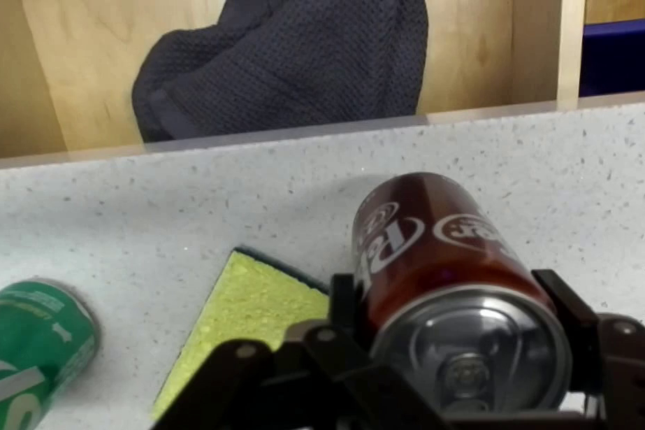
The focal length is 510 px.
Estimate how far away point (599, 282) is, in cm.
27.8
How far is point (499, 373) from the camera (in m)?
0.135
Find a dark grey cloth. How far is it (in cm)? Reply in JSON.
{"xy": [300, 61], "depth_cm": 32.9}
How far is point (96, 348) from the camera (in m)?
0.285
